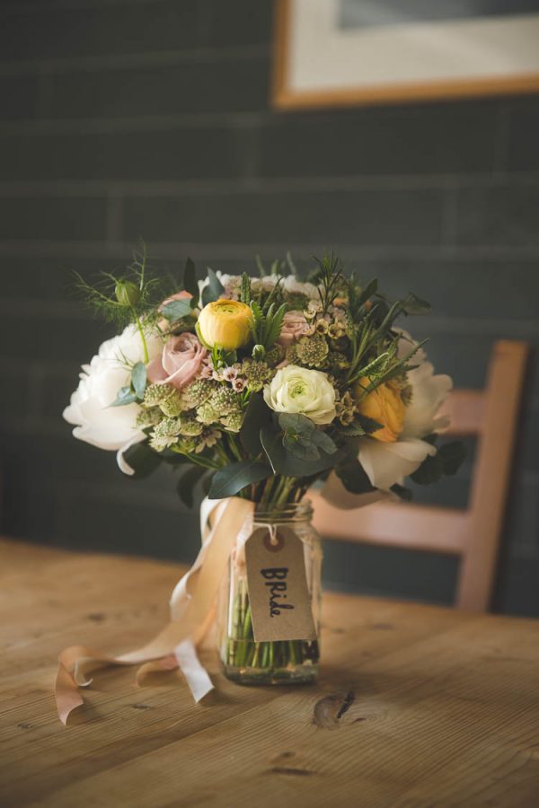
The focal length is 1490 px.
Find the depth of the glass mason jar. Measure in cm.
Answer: 116.1
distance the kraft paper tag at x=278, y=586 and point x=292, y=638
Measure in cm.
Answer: 4.3
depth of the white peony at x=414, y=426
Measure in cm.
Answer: 116.8
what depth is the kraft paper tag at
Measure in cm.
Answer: 114.4
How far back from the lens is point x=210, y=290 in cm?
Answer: 115.3
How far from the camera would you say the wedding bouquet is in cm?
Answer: 109.2
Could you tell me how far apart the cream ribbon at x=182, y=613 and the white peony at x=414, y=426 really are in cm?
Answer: 24.8
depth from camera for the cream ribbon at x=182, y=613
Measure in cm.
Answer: 122.6
